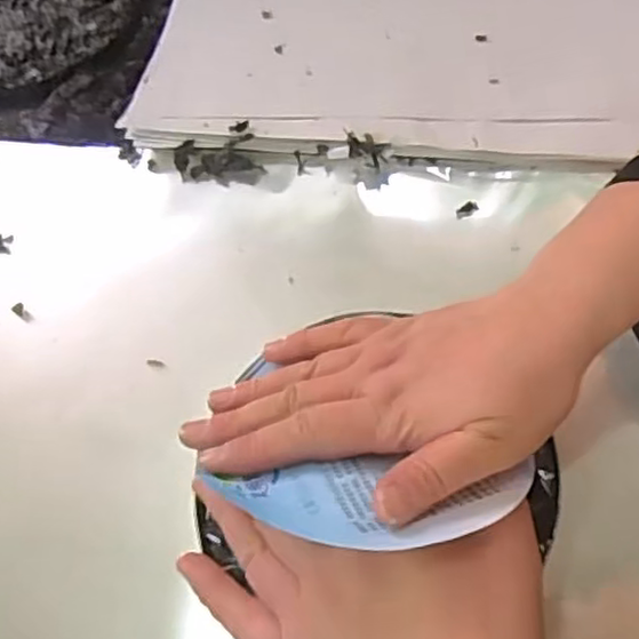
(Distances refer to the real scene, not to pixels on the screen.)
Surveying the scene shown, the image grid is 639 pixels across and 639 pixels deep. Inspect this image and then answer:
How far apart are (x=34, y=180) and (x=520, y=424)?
407 mm

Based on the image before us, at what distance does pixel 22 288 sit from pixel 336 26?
0.292 metres

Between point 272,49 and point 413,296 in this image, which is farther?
point 272,49

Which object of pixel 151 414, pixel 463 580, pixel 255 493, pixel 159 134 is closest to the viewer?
pixel 463 580

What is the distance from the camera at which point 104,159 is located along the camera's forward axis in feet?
1.866

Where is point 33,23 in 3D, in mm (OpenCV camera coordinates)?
(-234, -248, 647)

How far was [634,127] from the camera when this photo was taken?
19.28 inches

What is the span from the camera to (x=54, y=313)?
1.703 ft

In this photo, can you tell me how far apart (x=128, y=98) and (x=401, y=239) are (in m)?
0.243

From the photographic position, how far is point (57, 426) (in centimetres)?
48.3

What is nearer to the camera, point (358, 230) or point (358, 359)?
point (358, 359)

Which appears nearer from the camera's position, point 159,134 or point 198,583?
point 198,583

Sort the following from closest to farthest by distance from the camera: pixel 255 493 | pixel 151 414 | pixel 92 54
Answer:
pixel 255 493
pixel 151 414
pixel 92 54

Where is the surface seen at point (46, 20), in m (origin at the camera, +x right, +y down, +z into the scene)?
(-0.225, -0.252, 0.648)

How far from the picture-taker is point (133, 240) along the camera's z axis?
53.6 centimetres

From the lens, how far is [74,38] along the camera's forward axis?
0.626 meters

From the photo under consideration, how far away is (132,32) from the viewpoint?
624mm

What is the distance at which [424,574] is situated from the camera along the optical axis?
1.001 feet

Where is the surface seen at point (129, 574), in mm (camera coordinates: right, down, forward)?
(-99, 136, 452)

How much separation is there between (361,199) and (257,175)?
78 millimetres

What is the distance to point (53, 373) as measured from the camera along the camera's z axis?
0.500m

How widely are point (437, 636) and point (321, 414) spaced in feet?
0.333

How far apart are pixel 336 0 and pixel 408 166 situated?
0.174 meters
